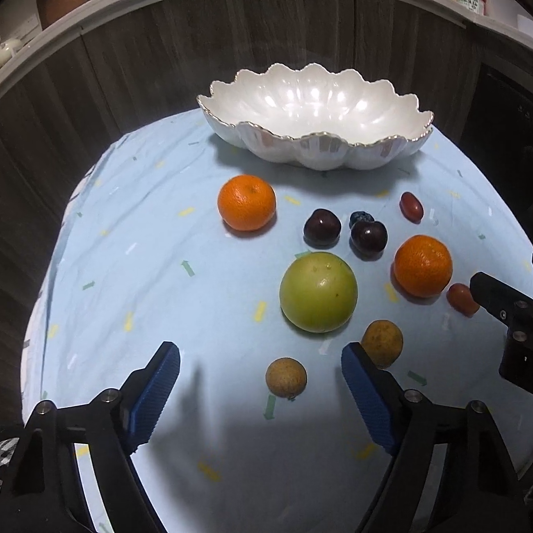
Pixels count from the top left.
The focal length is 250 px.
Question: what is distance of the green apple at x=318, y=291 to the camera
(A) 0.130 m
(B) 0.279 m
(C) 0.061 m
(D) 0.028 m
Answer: A

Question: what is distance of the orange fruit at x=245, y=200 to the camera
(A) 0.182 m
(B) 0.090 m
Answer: A

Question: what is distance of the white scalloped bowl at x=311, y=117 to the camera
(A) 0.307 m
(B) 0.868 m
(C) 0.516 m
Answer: A

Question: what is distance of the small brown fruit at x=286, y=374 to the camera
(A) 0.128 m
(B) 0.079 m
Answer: A

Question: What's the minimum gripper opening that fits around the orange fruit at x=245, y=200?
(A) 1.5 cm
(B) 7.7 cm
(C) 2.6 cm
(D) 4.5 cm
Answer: D

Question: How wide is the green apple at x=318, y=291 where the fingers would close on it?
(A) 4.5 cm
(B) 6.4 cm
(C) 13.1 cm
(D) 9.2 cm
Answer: A

